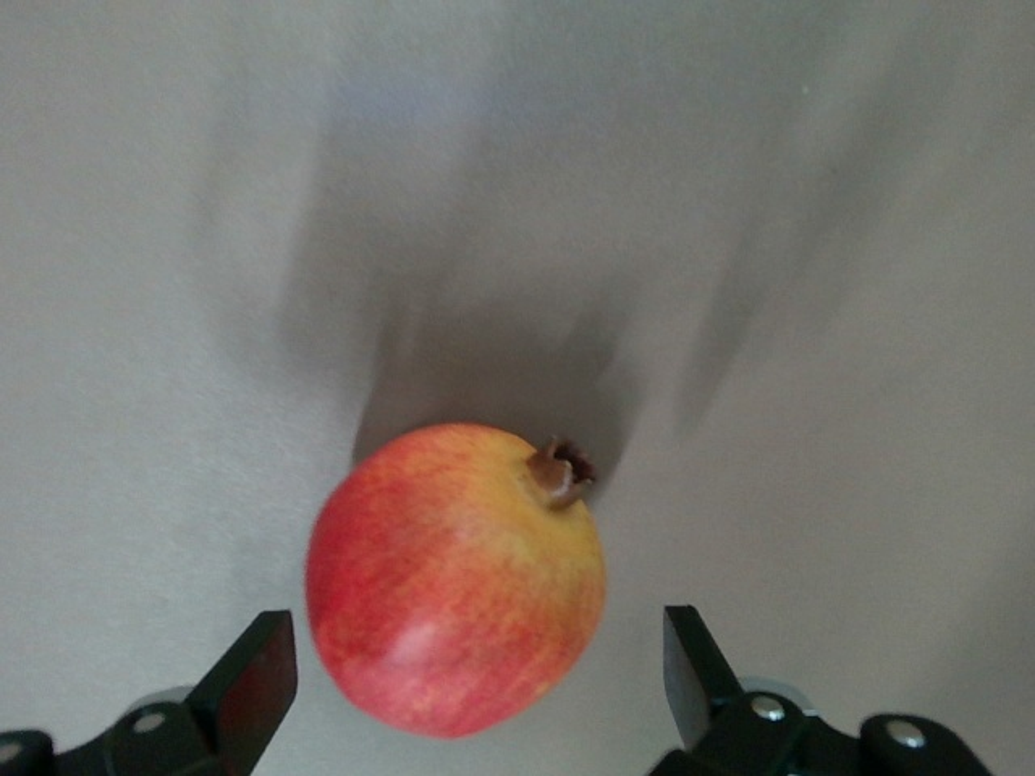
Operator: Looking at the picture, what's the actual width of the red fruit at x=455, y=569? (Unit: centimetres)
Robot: about 7.5 cm
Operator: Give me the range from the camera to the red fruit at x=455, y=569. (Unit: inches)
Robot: about 5.5 in
